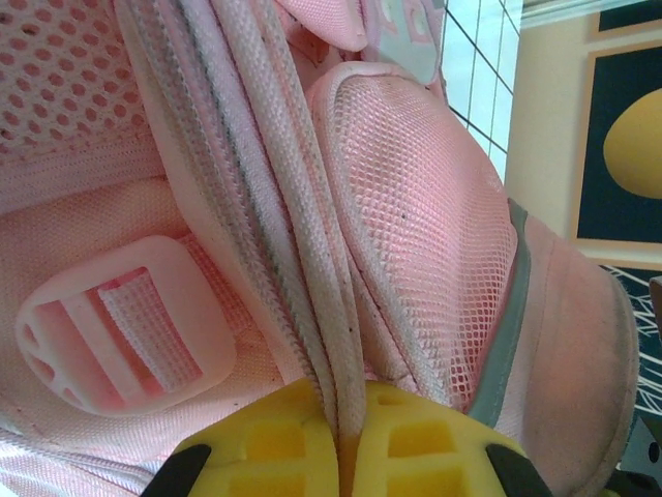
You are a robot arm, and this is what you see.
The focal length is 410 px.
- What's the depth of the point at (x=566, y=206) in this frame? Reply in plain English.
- The point at (x=566, y=206) is at a depth of 70.3 cm.
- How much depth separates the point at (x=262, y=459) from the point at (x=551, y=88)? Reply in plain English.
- Depth-wise, the point at (x=551, y=88) exceeds the point at (x=262, y=459) by 66.4 cm.
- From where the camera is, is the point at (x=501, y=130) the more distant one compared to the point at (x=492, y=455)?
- Yes.
